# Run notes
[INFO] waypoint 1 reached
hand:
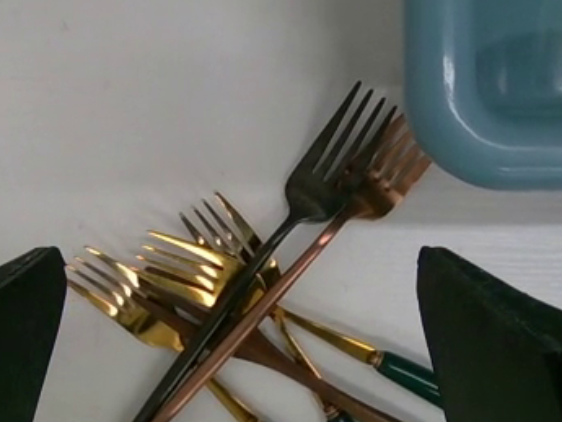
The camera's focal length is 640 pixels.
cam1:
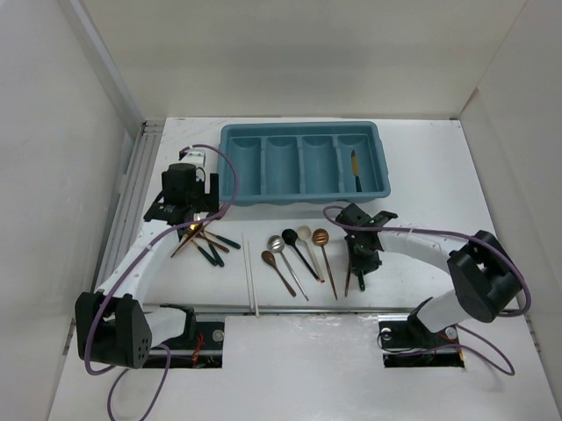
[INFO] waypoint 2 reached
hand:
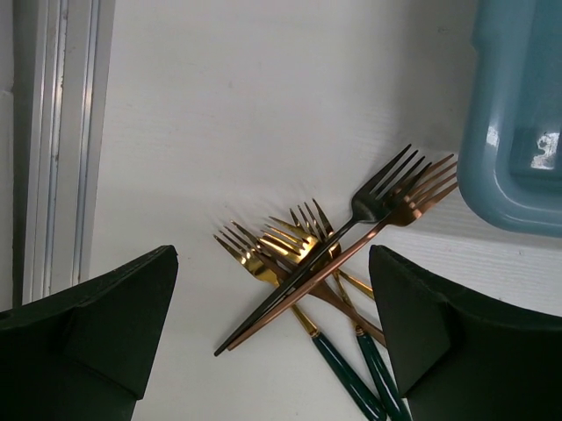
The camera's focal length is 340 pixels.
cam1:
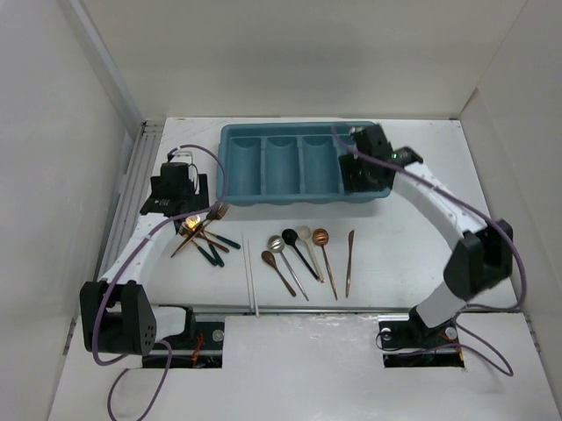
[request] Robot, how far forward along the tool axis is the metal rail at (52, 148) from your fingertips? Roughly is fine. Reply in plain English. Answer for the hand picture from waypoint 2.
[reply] About 6 inches along the axis.
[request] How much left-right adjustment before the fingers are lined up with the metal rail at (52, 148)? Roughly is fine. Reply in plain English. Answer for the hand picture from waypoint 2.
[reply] About 8 inches to the left, I think.
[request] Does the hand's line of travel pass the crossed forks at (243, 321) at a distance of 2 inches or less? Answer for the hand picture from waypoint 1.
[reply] No.
